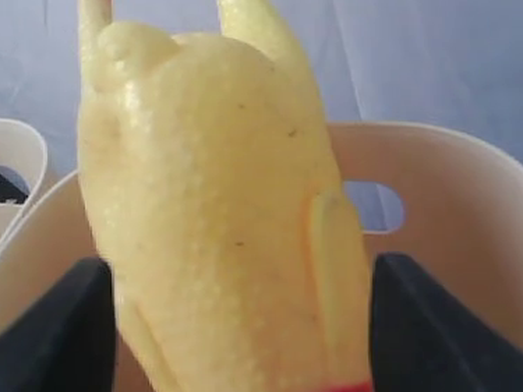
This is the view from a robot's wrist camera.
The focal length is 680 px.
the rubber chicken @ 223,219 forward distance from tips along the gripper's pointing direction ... 62 millimetres.
